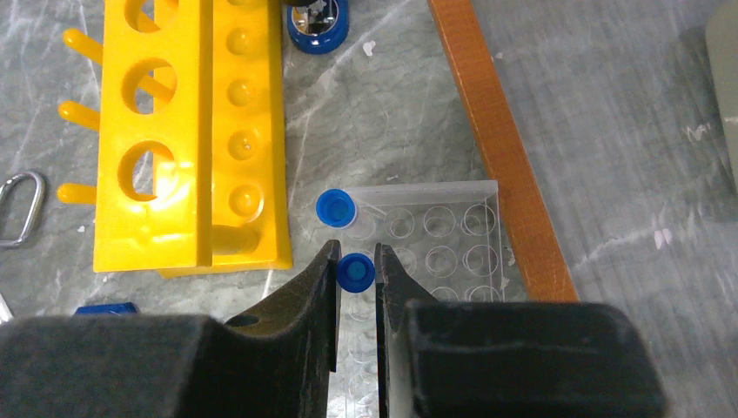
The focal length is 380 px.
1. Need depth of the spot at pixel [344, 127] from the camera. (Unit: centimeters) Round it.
22 cm, roughly.
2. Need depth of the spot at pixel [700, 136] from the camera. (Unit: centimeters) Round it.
20 cm, roughly.
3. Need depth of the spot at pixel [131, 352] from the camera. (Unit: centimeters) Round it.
3 cm, roughly.
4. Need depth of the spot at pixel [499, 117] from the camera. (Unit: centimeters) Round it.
19 cm, roughly.
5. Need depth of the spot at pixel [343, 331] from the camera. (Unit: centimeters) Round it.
21 cm, roughly.
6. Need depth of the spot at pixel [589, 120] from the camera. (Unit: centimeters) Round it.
21 cm, roughly.
